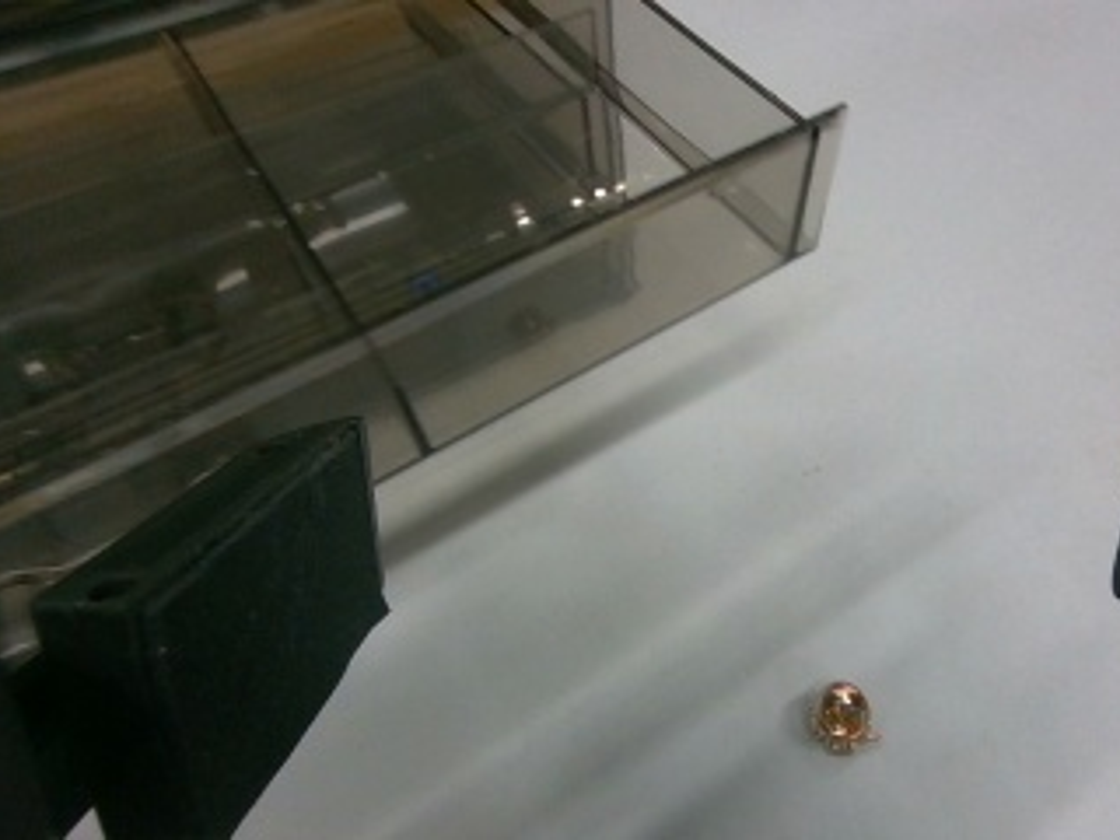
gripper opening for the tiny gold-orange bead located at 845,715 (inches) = 0.5
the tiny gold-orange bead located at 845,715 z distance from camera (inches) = 6.2
